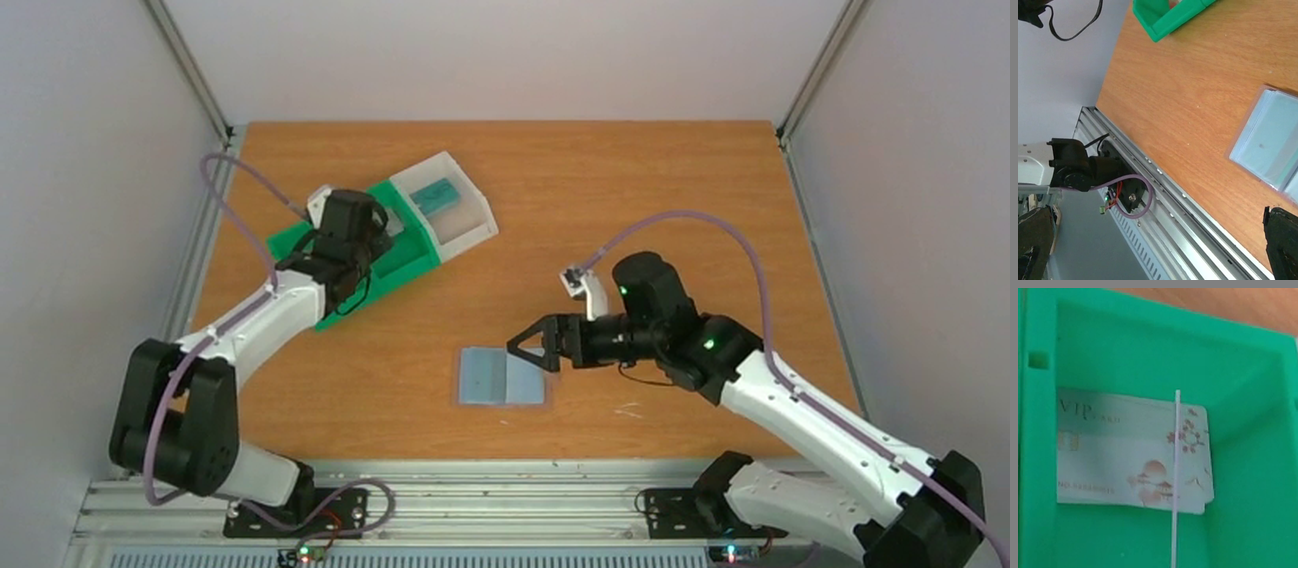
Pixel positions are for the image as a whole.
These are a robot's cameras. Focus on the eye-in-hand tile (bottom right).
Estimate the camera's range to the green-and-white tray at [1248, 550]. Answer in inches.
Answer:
about 8.4 in
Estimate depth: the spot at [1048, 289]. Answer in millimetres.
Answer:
about 166 mm
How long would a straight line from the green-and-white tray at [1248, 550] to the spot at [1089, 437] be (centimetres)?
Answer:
about 9.3 cm
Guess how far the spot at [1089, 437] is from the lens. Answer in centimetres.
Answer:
about 22.3 cm
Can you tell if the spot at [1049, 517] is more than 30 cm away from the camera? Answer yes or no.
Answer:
no
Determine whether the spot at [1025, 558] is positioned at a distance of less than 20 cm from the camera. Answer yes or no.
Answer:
yes
